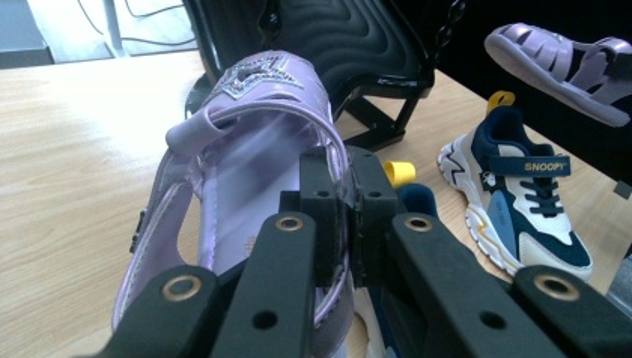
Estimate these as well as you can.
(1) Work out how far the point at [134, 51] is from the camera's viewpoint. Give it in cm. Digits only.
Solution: 169.0
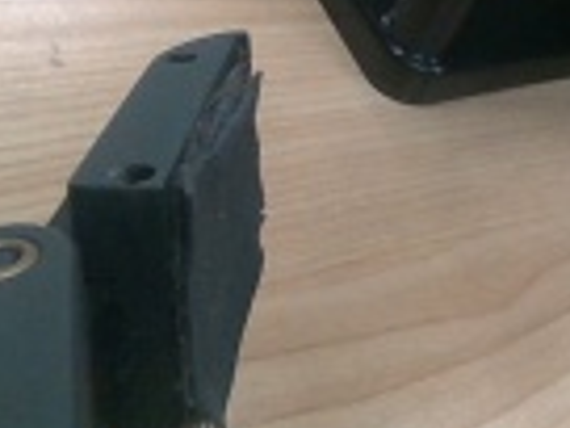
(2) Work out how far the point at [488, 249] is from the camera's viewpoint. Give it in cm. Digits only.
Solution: 21.0
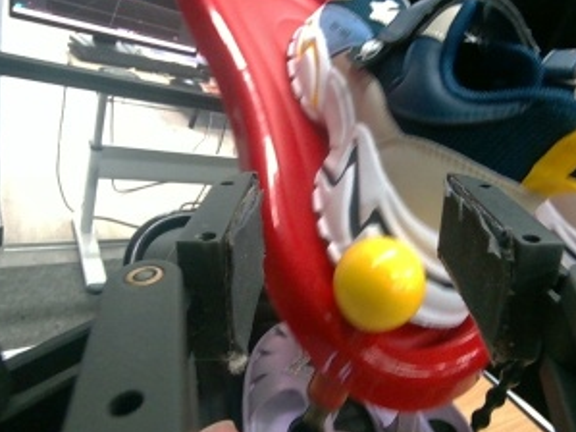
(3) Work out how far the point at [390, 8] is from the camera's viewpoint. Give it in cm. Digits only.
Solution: 22.1
